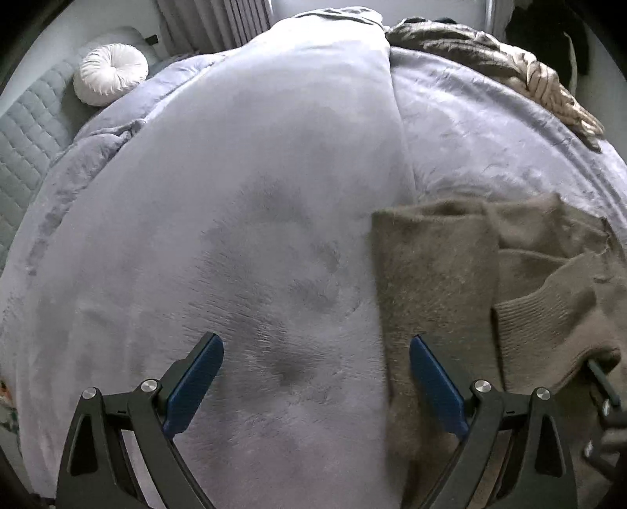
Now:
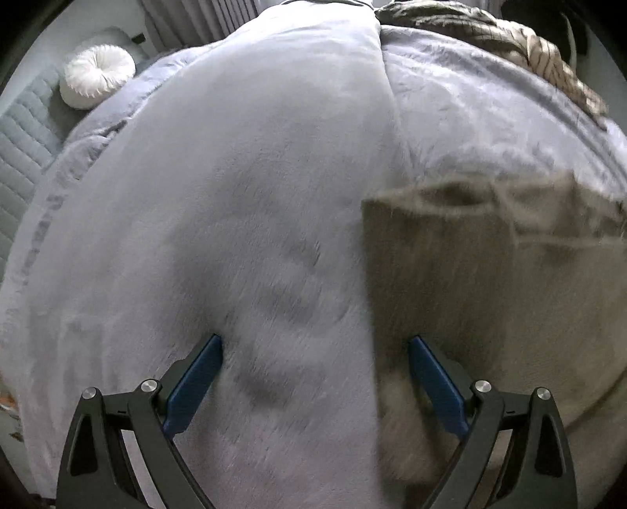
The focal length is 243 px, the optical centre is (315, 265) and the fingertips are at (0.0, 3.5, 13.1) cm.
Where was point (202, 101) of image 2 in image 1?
[220, 112]
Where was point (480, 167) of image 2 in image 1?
[473, 189]
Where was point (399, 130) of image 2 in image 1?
[405, 154]
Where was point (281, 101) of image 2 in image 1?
[297, 121]
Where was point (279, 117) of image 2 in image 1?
[296, 135]
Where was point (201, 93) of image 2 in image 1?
[218, 104]
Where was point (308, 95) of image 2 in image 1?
[324, 116]
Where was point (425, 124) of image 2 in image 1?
[428, 148]
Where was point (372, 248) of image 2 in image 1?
[381, 253]
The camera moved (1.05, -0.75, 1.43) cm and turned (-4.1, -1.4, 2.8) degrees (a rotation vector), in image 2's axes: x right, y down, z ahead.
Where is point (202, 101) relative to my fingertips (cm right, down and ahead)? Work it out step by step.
Same point in image 1: (220, 112)
Lens distortion: too large to triangulate
Depth by eye: about 18.7 cm
Right of the camera: about -11.6 cm
Down from the camera: about -16.9 cm
From the fingertips = (right, down, depth) - fingertips = (-11.6, -16.9, 18.7) - (0.0, 3.5, 13.1) = (-11.6, -20.4, 5.6) cm
Between the fingers? no
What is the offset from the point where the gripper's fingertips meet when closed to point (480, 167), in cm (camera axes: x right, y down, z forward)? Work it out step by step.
Same point in image 1: (473, 189)
Lens distortion: too large to triangulate
Depth by eye: about 14.3 cm
Right of the camera: about 12.7 cm
Down from the camera: about -7.5 cm
From the fingertips = (right, down, depth) - fingertips = (12.7, -7.5, 14.3) - (0.0, 3.5, 13.1) = (12.7, -11.0, 1.2) cm
Between the fingers? no
